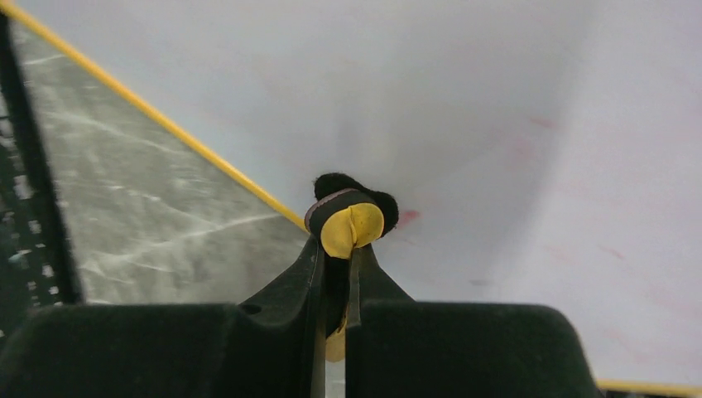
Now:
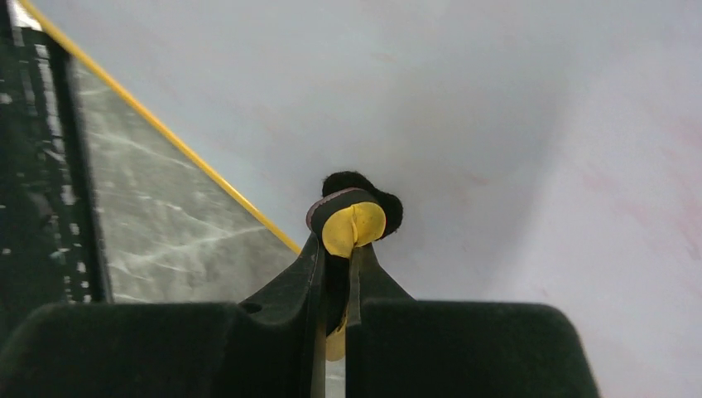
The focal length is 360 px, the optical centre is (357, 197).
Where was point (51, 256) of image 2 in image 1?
[11, 260]
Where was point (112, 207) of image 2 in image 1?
[77, 200]
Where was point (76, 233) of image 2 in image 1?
[37, 231]
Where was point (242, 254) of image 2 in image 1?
[234, 249]
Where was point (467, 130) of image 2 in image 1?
[493, 95]
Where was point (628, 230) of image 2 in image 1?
[676, 207]
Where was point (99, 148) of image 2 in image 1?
[56, 130]
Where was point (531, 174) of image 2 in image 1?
[568, 146]
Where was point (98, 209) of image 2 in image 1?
[60, 203]
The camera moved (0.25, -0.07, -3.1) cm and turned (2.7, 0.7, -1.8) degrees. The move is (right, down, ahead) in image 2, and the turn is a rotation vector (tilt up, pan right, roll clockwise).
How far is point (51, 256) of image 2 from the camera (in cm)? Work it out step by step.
Match in image 1: (11, 260)
Lens distortion: small
Without the rotation = (11, 260) rotated by (-2.7, -0.7, 1.8) degrees = (-3, 267)
Shift in x = -3 − 51 = -54 px
Pixels from centre = -3 − 357 = -360 px
Depth = (focal length × move right − pixels from centre × move ahead) ÷ shift = (360 × 0.25 − (-360) × (-3.1)) ÷ (-54) = (90 − 1116) ÷ (-54) = -1026 ÷ (-54) = 19.0 cm
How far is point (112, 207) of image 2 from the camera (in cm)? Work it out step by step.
Match in image 1: (77, 200)
Lens distortion: small
Without the rotation = (77, 200) rotated by (-2.7, -0.7, 1.8) degrees = (69, 208)
Shift in x = 69 − 112 = -43 px
Pixels from centre = 69 − 357 = -288 px
Depth = (focal length × move right − pixels from centre × move ahead) ÷ shift = (360 × 0.25 − (-288) × (-3.1)) ÷ (-43) = (90 − 892.8) ÷ (-43) = -802.8 ÷ (-43) = 18.7 cm
